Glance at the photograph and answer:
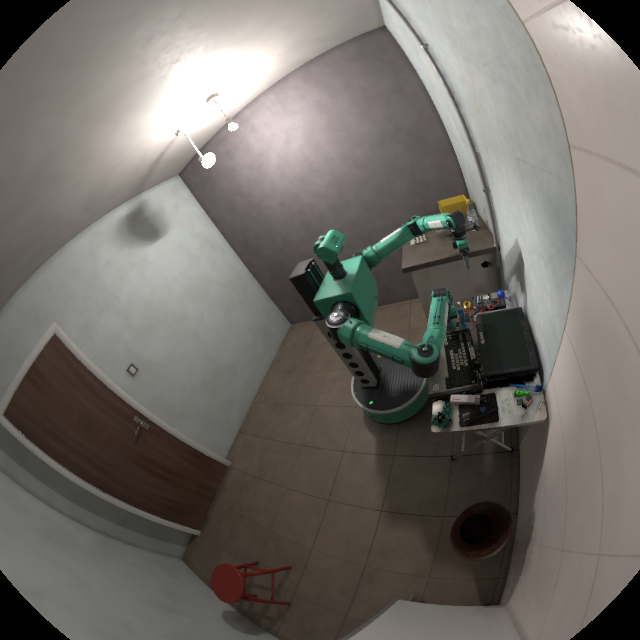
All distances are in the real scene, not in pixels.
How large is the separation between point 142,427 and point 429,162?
3104 millimetres

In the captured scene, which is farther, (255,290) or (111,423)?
(255,290)

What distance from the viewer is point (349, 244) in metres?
2.291

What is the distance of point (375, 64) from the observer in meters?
1.044

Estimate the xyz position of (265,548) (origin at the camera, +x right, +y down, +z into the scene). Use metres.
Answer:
(-0.412, 1.726, 1.242)

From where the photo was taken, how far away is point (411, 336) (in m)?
2.159

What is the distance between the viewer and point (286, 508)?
1474 millimetres

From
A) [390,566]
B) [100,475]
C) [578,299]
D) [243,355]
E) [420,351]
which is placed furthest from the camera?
[243,355]

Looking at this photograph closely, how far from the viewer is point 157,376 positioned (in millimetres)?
1784

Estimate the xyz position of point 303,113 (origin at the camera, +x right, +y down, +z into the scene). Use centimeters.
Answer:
(-13.3, -167.1, 148.2)

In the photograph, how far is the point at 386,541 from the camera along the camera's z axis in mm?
1006

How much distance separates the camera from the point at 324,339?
2810 mm

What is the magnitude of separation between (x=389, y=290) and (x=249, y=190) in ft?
5.870

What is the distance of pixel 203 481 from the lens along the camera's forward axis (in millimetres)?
1771

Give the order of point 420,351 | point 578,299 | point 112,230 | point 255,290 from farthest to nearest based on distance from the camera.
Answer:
1. point 255,290
2. point 112,230
3. point 420,351
4. point 578,299

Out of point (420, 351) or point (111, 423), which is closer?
point (420, 351)

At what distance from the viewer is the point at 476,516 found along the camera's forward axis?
854 mm

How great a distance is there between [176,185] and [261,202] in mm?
1082

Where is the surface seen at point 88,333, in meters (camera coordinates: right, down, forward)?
(-1.821, 0.106, 1.311)

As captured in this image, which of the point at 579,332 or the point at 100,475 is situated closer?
the point at 579,332

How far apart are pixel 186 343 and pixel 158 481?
1.322 meters

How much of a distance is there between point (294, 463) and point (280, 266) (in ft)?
6.759

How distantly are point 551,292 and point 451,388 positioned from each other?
0.552m
